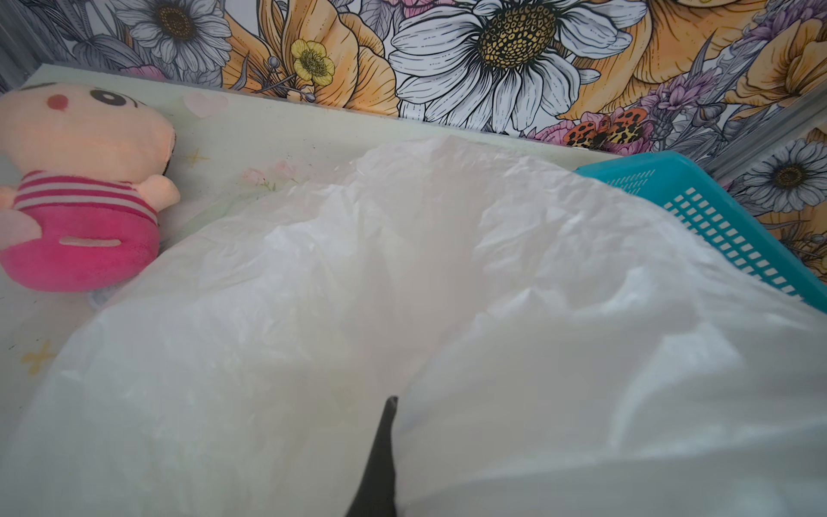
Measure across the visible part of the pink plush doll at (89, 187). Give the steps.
Actual size ≈ 16.7 cm
Opposite edges: (89, 86), (89, 290)
Apparent size = 290 - 86 = 204 px
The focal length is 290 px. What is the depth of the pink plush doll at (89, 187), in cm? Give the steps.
Distance = focal length * actual size / apparent size = 290 * 16.7 / 204 = 23.7 cm
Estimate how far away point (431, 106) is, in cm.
48.3
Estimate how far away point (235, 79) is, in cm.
42.8
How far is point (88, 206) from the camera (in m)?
0.224
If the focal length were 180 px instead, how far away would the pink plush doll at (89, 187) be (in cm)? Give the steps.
Distance = focal length * actual size / apparent size = 180 * 16.7 / 204 = 14.7 cm
